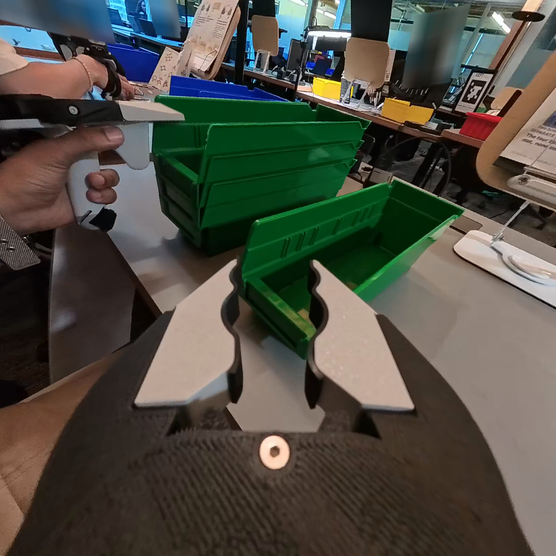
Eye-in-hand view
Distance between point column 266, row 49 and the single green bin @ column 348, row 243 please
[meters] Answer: It's about 2.746 m.
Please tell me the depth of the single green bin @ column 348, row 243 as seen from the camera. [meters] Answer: 0.366 m, roughly.
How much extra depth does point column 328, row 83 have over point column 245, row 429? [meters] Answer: Approximately 1.798 m.
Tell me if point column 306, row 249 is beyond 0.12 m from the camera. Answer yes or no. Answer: yes
